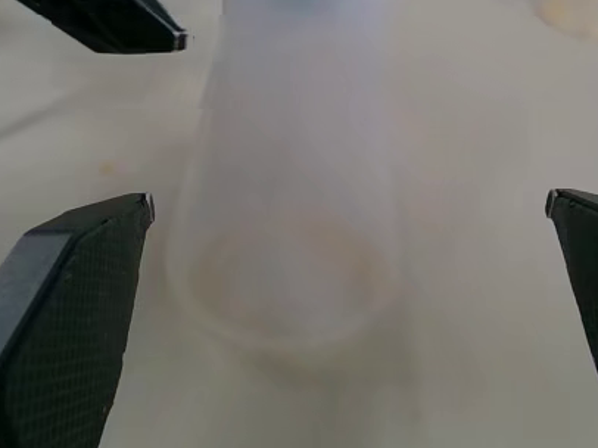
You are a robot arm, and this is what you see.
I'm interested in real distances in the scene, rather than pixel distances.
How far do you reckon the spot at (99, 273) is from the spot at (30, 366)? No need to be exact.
Estimated: 0.02 meters.
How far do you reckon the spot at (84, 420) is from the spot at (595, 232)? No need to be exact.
Estimated: 0.08 meters.
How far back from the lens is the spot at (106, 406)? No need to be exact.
The spot at (106, 406) sits about 0.08 meters away.
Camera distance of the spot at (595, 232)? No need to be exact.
Around 0.09 meters.
